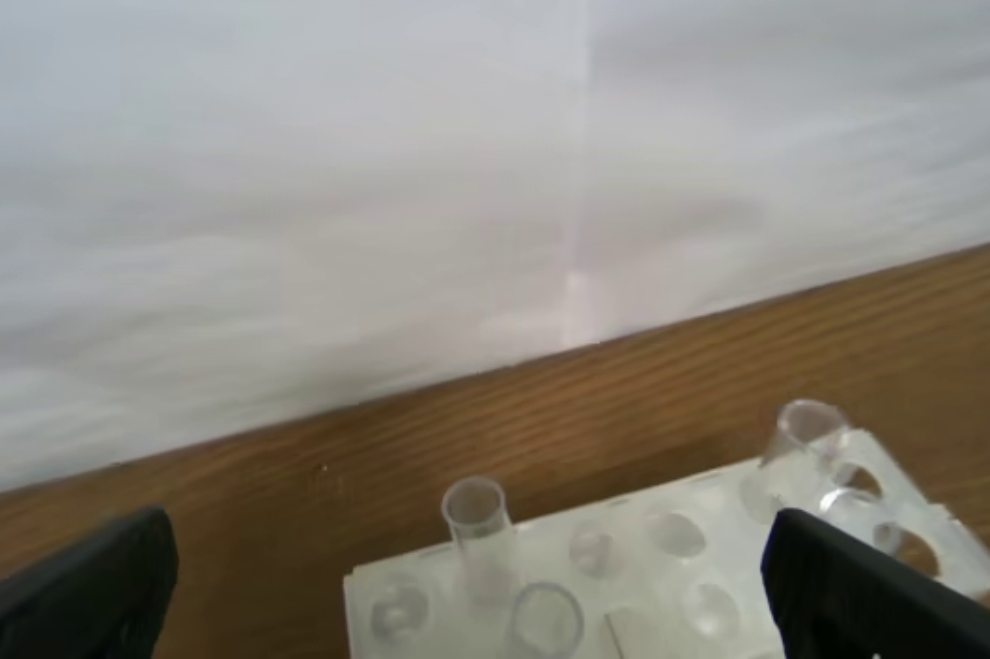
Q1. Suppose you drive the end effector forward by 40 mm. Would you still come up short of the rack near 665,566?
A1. Yes.

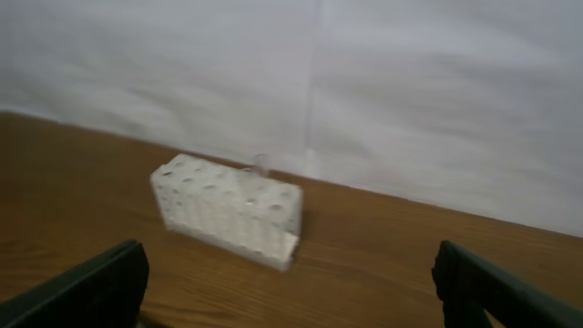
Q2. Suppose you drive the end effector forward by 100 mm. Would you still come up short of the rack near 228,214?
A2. Yes.

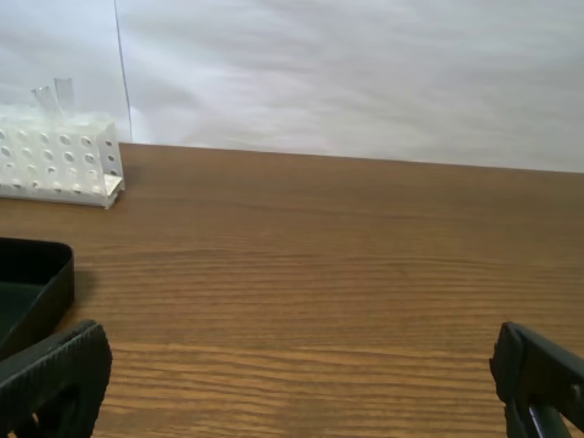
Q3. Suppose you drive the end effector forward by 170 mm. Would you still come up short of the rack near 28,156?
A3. Yes.

